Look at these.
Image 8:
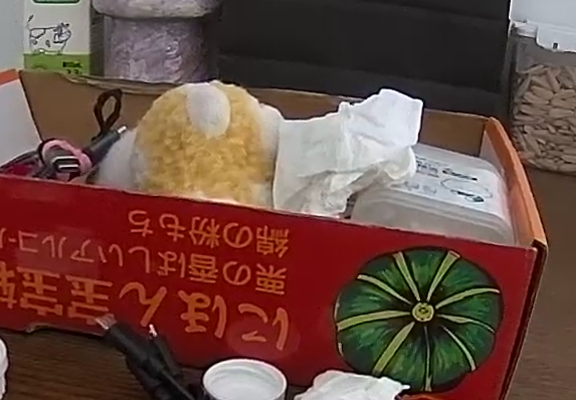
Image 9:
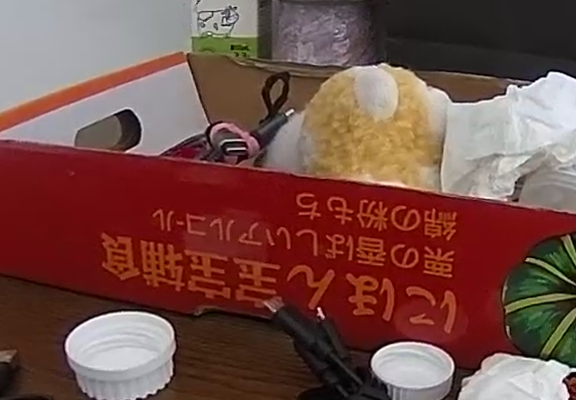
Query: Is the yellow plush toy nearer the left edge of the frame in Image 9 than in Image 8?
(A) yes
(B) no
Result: (B)
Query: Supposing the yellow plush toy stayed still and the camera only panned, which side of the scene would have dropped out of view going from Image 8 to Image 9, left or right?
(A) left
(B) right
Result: (B)
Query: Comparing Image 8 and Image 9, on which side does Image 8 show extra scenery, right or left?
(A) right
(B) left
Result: (A)
